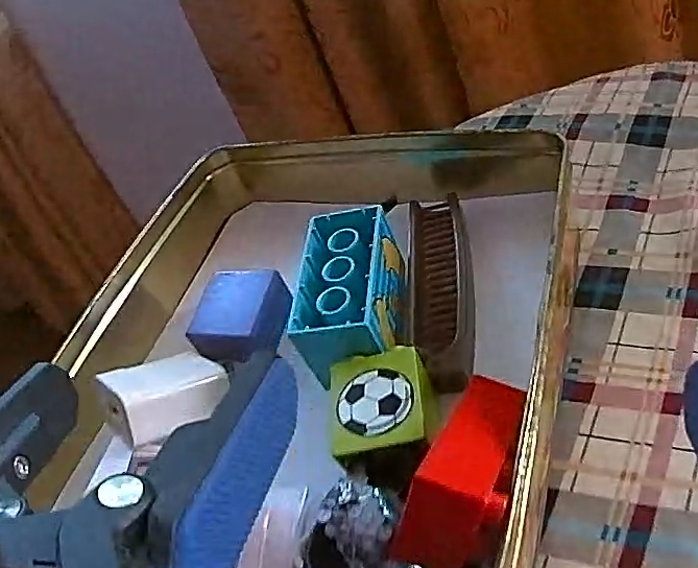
Relative to the camera, pixel [572, 477] sits at a depth of 0.206m.
In this image, the depth of pixel [540, 466] is roughly 0.191m.
Along the camera's viewing axis, pixel [16, 95] is 1.087m out.
From where the picture was taken, pixel [225, 336] is about 0.275m away.
Pixel [410, 521] lies at roughly 0.159m from the camera.
Pixel [400, 441] lies at roughly 0.198m from the camera.
The depth of pixel [133, 484] is 0.086m.
The estimated distance from pixel [540, 466] to pixel [410, 521] is 0.055m.
